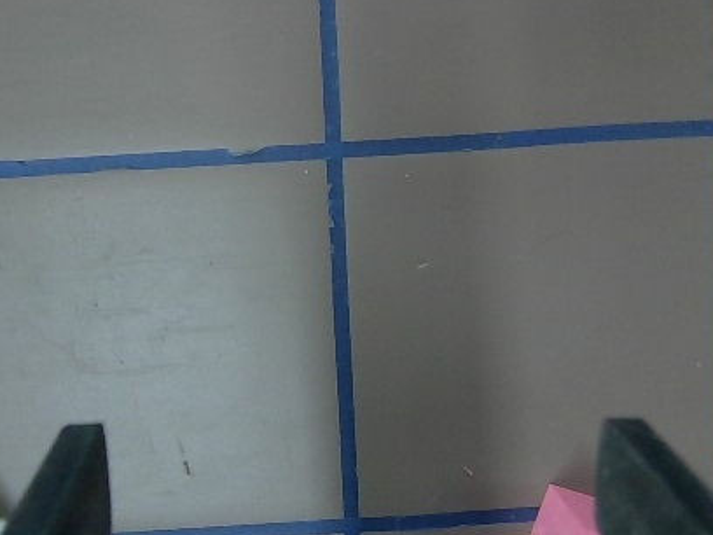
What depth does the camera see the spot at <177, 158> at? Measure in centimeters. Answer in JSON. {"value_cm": 47.7}
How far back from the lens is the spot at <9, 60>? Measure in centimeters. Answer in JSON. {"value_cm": 46.1}
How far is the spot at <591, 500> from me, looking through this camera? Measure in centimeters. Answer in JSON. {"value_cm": 51.5}
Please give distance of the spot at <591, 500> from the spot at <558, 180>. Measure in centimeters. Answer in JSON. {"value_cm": 19.6}
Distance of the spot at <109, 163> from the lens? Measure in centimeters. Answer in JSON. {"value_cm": 47.4}
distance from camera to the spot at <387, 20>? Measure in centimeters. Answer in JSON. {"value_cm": 47.7}
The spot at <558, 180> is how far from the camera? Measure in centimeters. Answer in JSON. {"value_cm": 49.9}
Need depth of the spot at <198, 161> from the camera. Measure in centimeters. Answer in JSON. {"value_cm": 47.9}
